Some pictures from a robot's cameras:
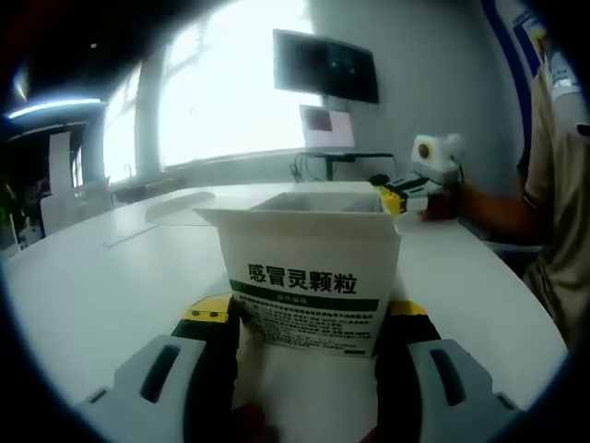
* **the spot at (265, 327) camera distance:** 10.4 cm.
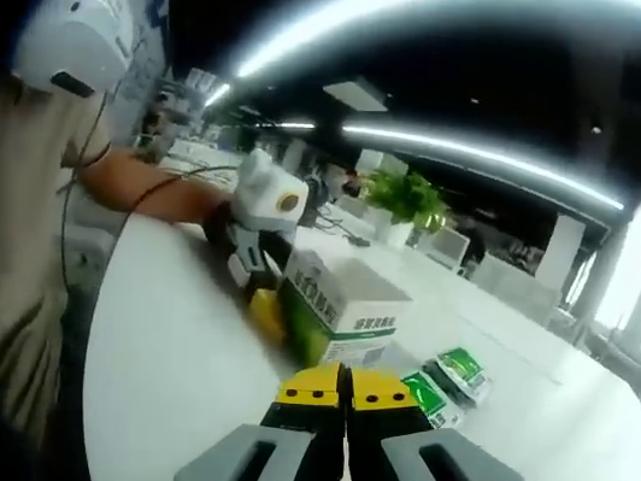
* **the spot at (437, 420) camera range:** 13.7 cm.
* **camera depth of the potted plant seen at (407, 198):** 88.2 cm.
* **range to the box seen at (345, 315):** 16.3 cm.
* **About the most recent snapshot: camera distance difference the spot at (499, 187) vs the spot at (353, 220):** 235.1 cm.
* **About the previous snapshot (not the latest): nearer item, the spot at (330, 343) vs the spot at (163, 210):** The spot at (330, 343).
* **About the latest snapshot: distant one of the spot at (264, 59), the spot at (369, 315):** The spot at (264, 59).
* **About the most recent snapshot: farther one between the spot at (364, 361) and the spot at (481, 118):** The spot at (481, 118).
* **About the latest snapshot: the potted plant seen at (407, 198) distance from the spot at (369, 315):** 78.9 cm.
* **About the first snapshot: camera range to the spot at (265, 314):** 9.8 cm.
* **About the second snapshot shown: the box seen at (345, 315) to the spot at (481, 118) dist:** 362.3 cm.
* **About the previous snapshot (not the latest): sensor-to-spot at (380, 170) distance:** 155.9 cm.
